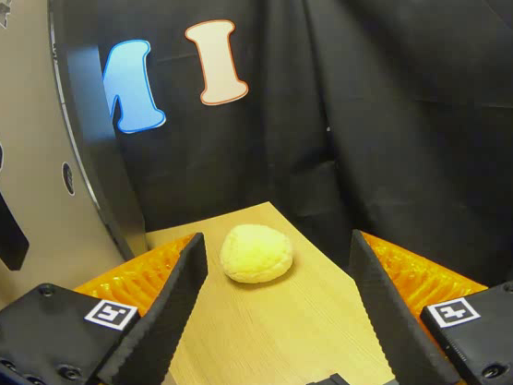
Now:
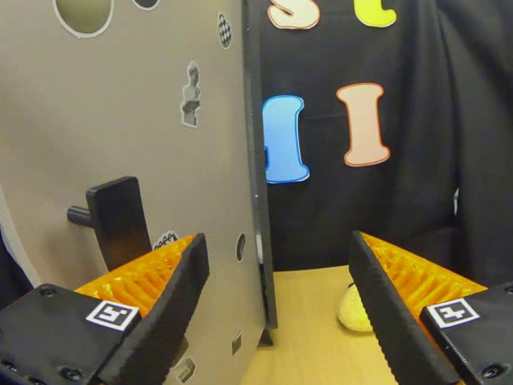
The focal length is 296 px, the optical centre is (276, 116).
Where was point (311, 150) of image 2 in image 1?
[164, 93]
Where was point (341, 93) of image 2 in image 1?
[190, 33]
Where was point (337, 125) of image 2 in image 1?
[188, 65]
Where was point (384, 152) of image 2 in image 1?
[241, 88]
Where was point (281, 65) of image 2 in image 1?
[126, 10]
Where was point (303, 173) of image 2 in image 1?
[158, 118]
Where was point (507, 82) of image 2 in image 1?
[362, 7]
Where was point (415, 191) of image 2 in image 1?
[283, 126]
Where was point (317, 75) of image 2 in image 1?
[164, 17]
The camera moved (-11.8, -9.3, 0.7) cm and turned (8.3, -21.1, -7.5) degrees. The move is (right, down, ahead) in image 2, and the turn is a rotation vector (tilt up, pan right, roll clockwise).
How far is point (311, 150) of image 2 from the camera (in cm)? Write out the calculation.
Match in image 1: (164, 93)
Lens distortion: too large to triangulate
Depth by eye ≈ 95.2 cm
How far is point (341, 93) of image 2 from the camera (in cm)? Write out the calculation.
Match in image 1: (190, 33)
Lens distortion: too large to triangulate
Depth by eye ≈ 97.2 cm
